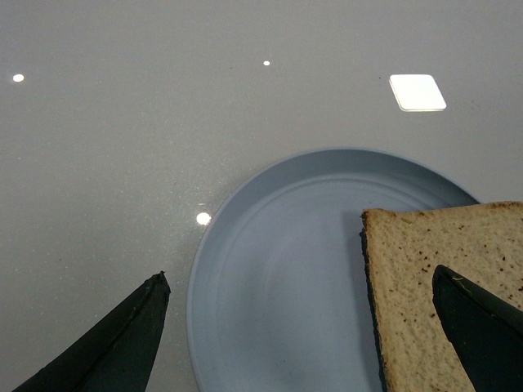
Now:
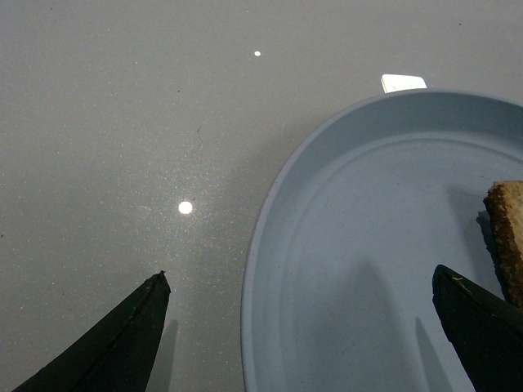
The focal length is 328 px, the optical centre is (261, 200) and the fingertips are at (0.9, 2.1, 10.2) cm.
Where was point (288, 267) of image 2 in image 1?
[224, 273]
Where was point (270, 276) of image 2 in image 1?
[209, 280]
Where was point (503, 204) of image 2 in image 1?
[364, 224]
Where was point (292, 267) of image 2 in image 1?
[227, 273]
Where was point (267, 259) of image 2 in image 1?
[207, 269]
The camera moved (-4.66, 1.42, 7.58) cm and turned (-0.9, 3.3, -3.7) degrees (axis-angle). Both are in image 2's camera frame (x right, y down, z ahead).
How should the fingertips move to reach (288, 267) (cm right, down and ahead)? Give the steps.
Match in image 1: (224, 273)
Lens distortion: small
With the camera's turn undone = (224, 273) rotated by (0.9, -3.3, 3.7) degrees = (200, 265)
Disparity in x = 200 - 288 = -88 px
Pixels from centre = 200 - 261 = -61 px
Depth = (focal length * move right - pixels from centre * move ahead) / disparity = (328 * (-4.66) - (-61) * 7.58) / (-88) = (-1528.48 - (-462.38)) / (-88) = -1066.1 / (-88) = 12.1 cm
Right of the camera = (x - centre x) * depth / focal length = (288 - 261) * 12.1 / 328 = 1.0 cm
Down from the camera = (y - centre y) * depth / focal length = (267 - 200) * 12.1 / 328 = 2.5 cm
Offset = (right, down, depth) - fingertips = (1.0, 2.5, 12.1) - (0.9, 2.1, 10.2) = (0.1, 0.4, 1.9) cm
Is that point where the fingertips would close? no
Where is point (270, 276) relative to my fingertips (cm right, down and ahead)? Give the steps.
Match in image 1: (209, 280)
Lens distortion: small
With the camera's turn undone = (209, 280) rotated by (0.9, -3.3, 3.7) degrees = (185, 271)
Disparity in x = 185 - 270 = -85 px
Pixels from centre = 185 - 261 = -76 px
Depth = (focal length * move right - pixels from centre * move ahead) / disparity = (328 * (-4.66) - (-76) * 7.58) / (-85) = (-1528.48 - (-576.08)) / (-85) = -952.4 / (-85) = 11.2 cm
Right of the camera = (x - centre x) * depth / focal length = (270 - 261) * 11.2 / 328 = 0.3 cm
Down from the camera = (y - centre y) * depth / focal length = (276 - 200) * 11.2 / 328 = 2.6 cm
Offset = (right, down, depth) - fingertips = (0.3, 2.6, 11.2) - (0.9, 2.1, 10.2) = (-0.6, 0.5, 1.0) cm
Is that point where the fingertips would close? maybe
